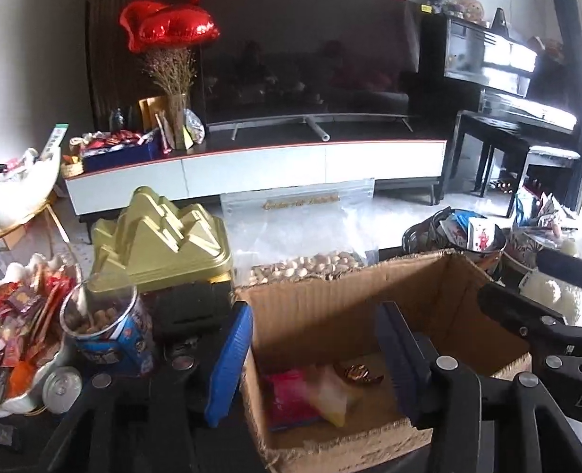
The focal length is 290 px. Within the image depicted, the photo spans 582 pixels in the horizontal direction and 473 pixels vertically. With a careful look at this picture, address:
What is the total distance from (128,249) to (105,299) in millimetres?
70

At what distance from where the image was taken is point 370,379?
29.2 cm

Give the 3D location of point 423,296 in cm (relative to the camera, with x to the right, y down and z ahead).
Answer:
(14.7, 6.8, 29.6)

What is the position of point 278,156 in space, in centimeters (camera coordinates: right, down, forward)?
(-5.6, -34.3, 121.5)

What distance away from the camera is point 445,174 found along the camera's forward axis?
1.395m

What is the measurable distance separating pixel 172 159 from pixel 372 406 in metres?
1.174

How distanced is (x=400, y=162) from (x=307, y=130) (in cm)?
48.3

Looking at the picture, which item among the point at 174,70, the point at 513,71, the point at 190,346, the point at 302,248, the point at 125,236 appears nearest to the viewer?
the point at 190,346

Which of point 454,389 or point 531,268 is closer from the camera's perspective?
point 454,389

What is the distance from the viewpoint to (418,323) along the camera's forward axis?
1.056ft

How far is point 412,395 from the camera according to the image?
70 millimetres

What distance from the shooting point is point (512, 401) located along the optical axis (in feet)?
0.184

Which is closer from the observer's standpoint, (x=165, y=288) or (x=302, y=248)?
(x=165, y=288)

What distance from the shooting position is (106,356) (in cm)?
22.1

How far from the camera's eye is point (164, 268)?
0.335 meters

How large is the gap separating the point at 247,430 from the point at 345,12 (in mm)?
1599

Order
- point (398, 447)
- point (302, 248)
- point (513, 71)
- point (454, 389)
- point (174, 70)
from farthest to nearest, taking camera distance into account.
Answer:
point (513, 71) → point (174, 70) → point (302, 248) → point (398, 447) → point (454, 389)

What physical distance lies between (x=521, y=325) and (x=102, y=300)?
1.310ft

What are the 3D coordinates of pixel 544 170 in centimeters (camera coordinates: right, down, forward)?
(190.3, -50.6, 152.6)

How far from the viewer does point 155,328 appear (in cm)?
28.3

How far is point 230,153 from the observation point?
1.170m

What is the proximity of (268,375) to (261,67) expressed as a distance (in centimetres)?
136.1

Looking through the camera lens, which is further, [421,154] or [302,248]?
[421,154]
